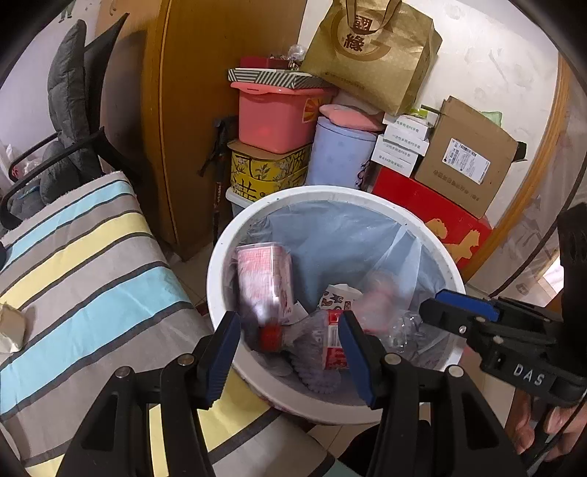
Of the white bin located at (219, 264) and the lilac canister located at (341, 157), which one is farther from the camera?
the lilac canister
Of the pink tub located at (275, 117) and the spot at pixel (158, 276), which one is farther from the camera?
the pink tub located at (275, 117)
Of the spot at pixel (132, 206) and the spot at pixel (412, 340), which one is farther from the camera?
the spot at pixel (132, 206)
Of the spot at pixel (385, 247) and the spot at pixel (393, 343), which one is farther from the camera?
the spot at pixel (385, 247)
